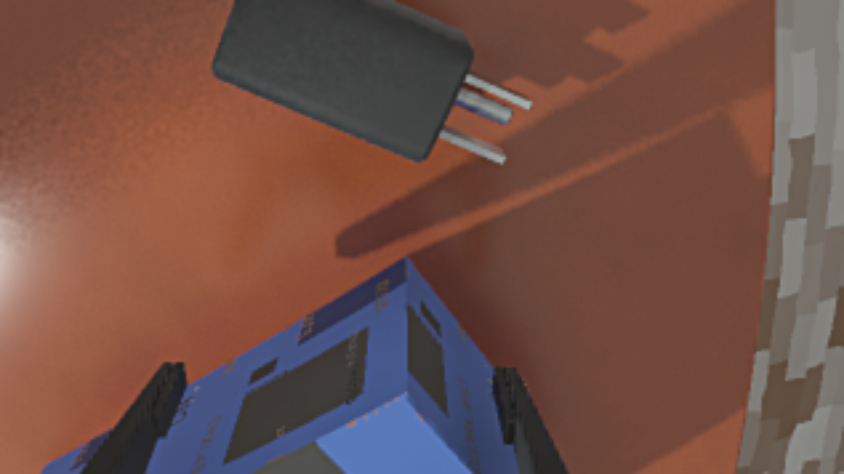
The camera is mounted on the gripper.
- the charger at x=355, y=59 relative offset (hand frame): 0.006 m to the right, then 0.072 m up, then 0.002 m back
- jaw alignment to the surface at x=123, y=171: 0.056 m to the left, then 0.039 m up
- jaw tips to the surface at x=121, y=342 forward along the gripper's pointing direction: 0.033 m
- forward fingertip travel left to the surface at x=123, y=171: 0.032 m
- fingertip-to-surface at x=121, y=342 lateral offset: 0.065 m to the left
